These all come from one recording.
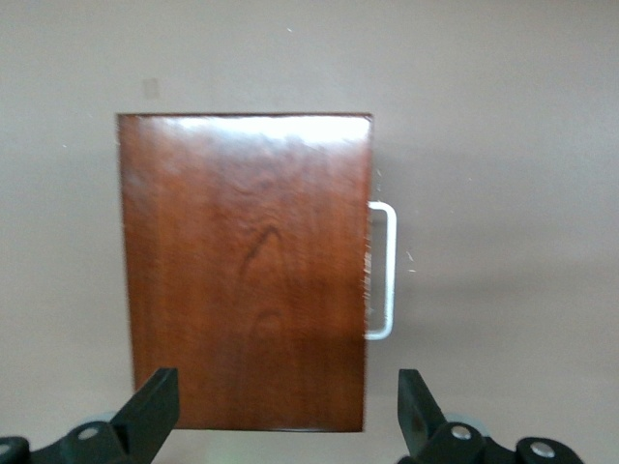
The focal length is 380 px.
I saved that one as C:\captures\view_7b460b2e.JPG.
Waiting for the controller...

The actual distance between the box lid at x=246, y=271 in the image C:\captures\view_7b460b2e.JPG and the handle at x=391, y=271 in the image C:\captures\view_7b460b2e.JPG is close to 28.2cm.
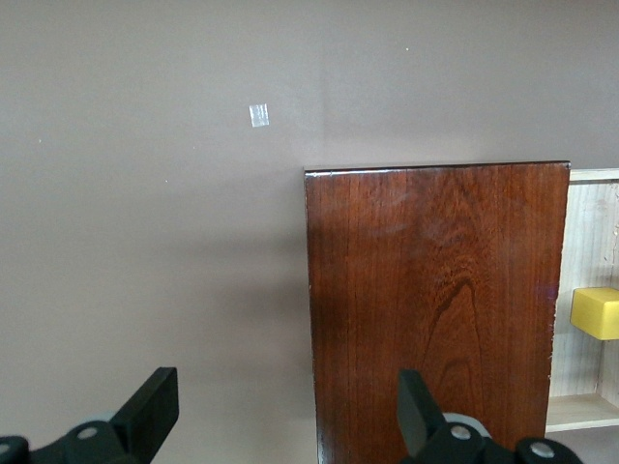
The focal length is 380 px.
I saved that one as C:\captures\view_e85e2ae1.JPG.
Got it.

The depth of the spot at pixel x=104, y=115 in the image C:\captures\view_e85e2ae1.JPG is 52.6cm.
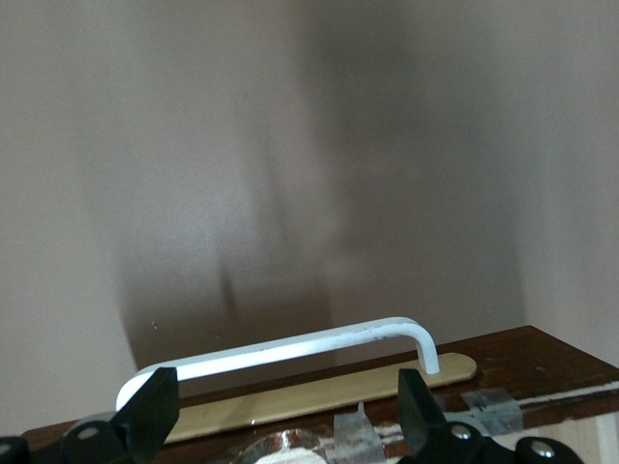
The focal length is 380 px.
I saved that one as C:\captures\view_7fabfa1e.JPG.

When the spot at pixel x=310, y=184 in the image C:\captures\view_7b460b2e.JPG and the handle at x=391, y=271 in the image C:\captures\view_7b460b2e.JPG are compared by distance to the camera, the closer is the spot at pixel x=310, y=184 in the image C:\captures\view_7b460b2e.JPG.
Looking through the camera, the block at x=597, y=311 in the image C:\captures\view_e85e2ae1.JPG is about 45.1cm away.
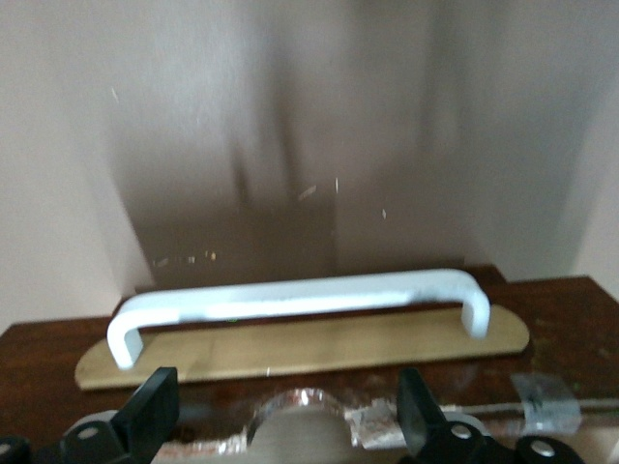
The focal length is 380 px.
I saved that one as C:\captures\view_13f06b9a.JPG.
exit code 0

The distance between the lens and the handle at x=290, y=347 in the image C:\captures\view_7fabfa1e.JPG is 19.2cm.
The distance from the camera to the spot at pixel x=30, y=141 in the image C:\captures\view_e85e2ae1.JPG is 52.9cm.
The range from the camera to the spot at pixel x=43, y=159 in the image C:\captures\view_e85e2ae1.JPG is 53.4cm.
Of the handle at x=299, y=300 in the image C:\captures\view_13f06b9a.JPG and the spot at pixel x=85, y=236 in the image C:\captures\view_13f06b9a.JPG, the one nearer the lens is the handle at x=299, y=300 in the image C:\captures\view_13f06b9a.JPG.
